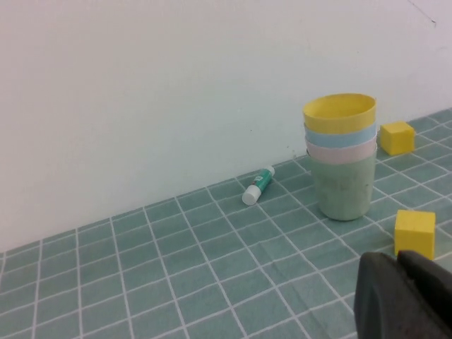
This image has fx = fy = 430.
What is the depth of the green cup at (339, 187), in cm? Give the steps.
Physical size ~ 6.4 cm
Endpoints: (315, 189), (372, 185)
Size in the image = sqrt((372 - 315)**2 + (189 - 185)**2) = 57 px
Depth = focal length * physical size / size in the image = 430 * 6.4 / 57 = 48.3 cm
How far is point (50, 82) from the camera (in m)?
0.527
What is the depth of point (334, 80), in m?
0.656
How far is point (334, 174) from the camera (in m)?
0.480
